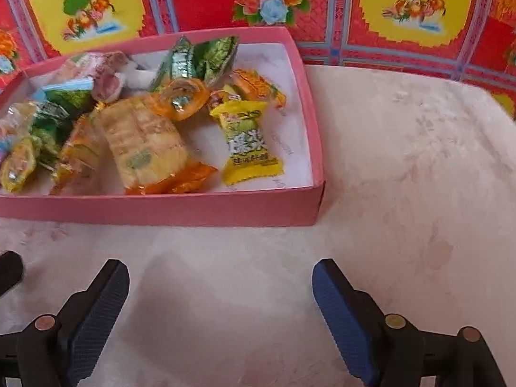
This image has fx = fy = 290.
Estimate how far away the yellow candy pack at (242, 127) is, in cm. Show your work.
True size ≈ 4.4 cm
Edge pixels: (237, 100), (253, 177)
Apparent size = √((253 - 237)² + (177 - 100)²) = 79 px
Distance from the camera = focal length × true size / apparent size = 290 × 4.4 / 79 = 16.2 cm
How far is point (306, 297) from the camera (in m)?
0.117
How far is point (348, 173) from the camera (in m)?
0.156
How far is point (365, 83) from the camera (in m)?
0.209
